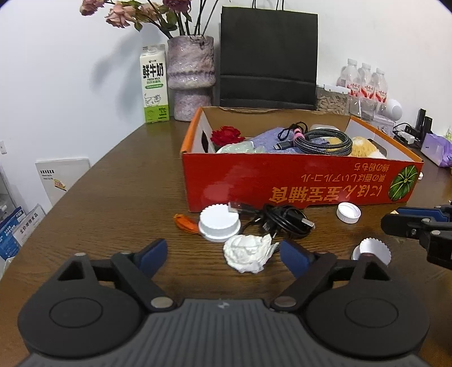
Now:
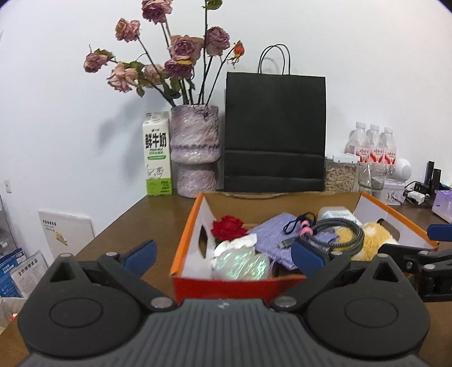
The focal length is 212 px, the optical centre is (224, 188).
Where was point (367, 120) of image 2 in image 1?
[359, 59]
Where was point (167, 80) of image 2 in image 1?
[164, 15]
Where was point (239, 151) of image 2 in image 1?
[234, 76]
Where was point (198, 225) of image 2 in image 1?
[199, 130]
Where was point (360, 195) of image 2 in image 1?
[350, 118]
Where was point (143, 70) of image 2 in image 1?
[139, 7]
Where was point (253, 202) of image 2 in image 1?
[249, 116]
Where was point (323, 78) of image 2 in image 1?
[316, 15]
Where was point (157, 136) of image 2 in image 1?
[154, 66]
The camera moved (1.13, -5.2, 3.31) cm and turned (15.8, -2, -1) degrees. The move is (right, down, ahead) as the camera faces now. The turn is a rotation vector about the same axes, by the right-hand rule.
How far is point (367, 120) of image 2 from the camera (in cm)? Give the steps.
Match in image 1: (359, 59)
Lens distortion: too large to triangulate
Depth by eye ≈ 53.9 cm
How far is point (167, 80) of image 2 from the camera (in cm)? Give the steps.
Match in image 1: (164, 15)
Lens distortion: too large to triangulate
Depth by eye ≈ 49.2 cm
